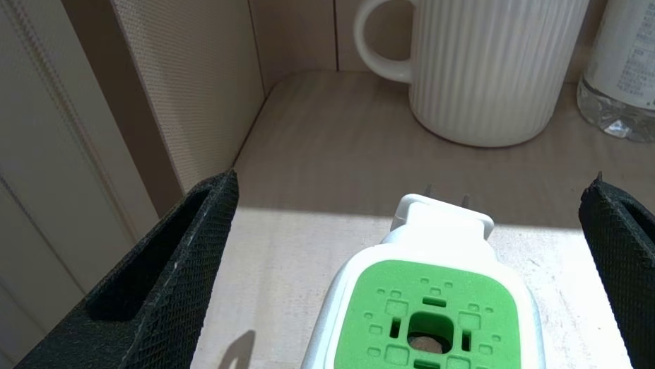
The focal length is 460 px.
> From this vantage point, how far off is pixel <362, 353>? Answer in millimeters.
Around 86 mm
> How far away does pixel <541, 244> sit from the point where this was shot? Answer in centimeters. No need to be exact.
Around 21 cm
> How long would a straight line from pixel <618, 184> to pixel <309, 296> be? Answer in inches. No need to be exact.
Around 7 in
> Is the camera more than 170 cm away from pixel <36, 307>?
No
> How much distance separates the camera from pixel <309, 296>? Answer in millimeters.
Around 197 mm
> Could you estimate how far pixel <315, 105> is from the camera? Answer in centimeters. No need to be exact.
Around 32 cm
